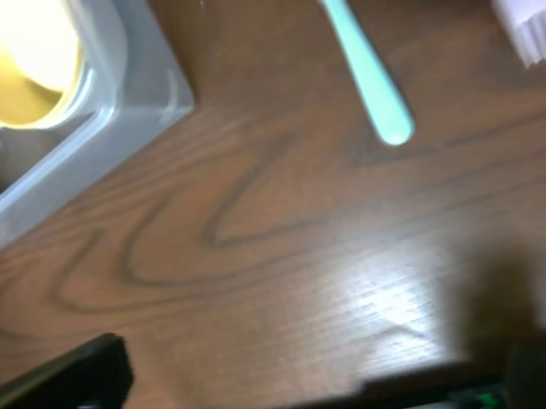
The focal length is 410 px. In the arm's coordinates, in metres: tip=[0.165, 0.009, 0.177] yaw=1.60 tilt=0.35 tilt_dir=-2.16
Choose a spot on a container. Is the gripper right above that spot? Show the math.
Container: pixel (142, 100)
Going straight down, the gripper lands at: (396, 214)
Error right in the image ≈ -0.145 m
Error up in the image ≈ 0.072 m
Image right, in the arm's axes = (cos(yaw), sin(yaw)) = (cos(1.60), sin(1.60)) = (-0.029, 1.000)
Image up, in the arm's axes = (-sin(yaw), cos(yaw)) = (-1.000, -0.029)
Move = error right × image right + error up × image up = -0.145 × (-0.029, 1.000) + 0.072 × (-1.000, -0.029) = (-0.068, -0.147) m
Target = tip + move = (0.165, 0.009) + (-0.068, -0.147) = (0.097, -0.138) m
Distance to move = √((-0.068)² + (-0.147)²) = 0.162 m
Lined up (within 0.02 m)? 0.162 ≥ 0.02, so no
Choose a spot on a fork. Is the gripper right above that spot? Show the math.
Fork: pixel (534, 19)
Going straight down, the gripper lands at: (396, 214)
Error right in the image ≈ 0.069 m
Error up in the image ≈ 0.115 m
Image right, in the arm's axes = (cos(yaw), sin(yaw)) = (cos(1.60), sin(1.60)) = (-0.029, 1.000)
Image up, in the arm's axes = (-sin(yaw), cos(yaw)) = (-1.000, -0.029)
Move = error right × image right + error up × image up = 0.069 × (-0.029, 1.000) + 0.115 × (-1.000, -0.029) = (-0.117, 0.066) m
Target = tip + move = (0.165, 0.009) + (-0.117, 0.066) = (0.048, 0.075) m
Distance to move = √((-0.117)² + 0.066²) = 0.134 m
Lined up (within 0.02 m)? 0.134 ≥ 0.02, so no
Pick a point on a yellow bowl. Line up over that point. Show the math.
Yellow bowl: pixel (10, 48)
Going straight down, the gripper lands at: (396, 214)
Error right in the image ≈ -0.276 m
Error up in the image ≈ 0.112 m
Image right, in the arm's axes = (cos(yaw), sin(yaw)) = (cos(1.60), sin(1.60)) = (-0.029, 1.000)
Image up, in the arm's axes = (-sin(yaw), cos(yaw)) = (-1.000, -0.029)
Move = error right × image right + error up × image up = -0.276 × (-0.029, 1.000) + 0.112 × (-1.000, -0.029) = (-0.104, -0.279) m
Target = tip + move = (0.165, 0.009) + (-0.104, -0.279) = (0.061, -0.270) m
Distance to move = √((-0.104)² + (-0.279)²) = 0.298 m
Already lined up (within 0.02 m)? 0.298 ≥ 0.02, so no
